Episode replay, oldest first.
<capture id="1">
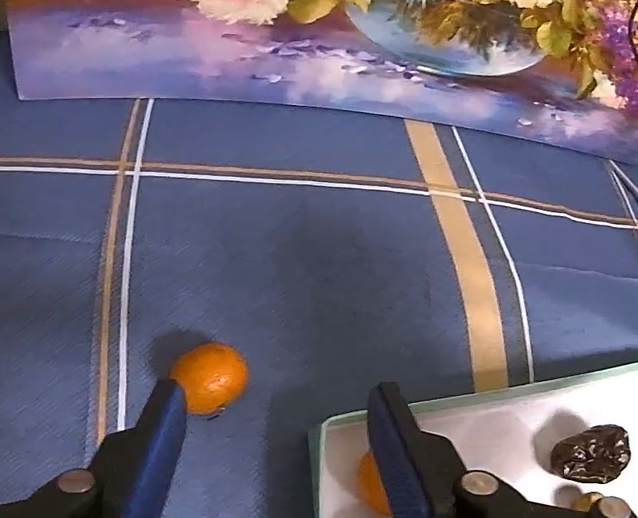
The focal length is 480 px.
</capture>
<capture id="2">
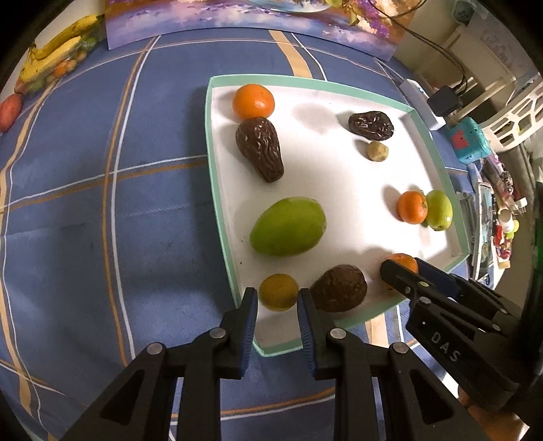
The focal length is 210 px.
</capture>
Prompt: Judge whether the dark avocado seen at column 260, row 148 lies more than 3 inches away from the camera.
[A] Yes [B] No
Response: A

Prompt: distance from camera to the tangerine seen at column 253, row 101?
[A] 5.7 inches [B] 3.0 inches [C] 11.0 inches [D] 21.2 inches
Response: A

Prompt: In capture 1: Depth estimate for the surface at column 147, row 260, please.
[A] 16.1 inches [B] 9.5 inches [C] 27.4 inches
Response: B

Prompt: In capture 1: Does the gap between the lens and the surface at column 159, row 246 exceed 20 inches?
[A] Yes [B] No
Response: B

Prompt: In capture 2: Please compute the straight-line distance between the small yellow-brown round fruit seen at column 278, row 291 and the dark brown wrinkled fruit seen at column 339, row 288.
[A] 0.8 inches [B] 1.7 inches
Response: B

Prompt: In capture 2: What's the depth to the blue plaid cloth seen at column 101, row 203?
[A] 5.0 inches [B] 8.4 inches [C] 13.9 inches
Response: A

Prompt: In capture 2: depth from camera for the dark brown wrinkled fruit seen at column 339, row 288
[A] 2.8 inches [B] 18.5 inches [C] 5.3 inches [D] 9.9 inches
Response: C

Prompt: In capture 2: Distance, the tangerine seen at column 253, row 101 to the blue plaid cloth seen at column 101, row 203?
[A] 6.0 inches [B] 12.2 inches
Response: A

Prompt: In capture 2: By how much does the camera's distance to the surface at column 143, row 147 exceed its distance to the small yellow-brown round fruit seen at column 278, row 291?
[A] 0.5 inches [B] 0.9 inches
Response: B

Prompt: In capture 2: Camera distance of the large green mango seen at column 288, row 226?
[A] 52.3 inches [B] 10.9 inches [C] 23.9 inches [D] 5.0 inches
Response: D

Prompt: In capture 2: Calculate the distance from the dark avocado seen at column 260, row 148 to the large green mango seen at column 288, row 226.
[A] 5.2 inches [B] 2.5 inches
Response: B

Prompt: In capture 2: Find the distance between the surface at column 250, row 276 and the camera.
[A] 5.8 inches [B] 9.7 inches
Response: A

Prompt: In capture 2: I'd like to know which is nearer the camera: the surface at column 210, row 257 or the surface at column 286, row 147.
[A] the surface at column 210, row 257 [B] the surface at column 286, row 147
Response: A

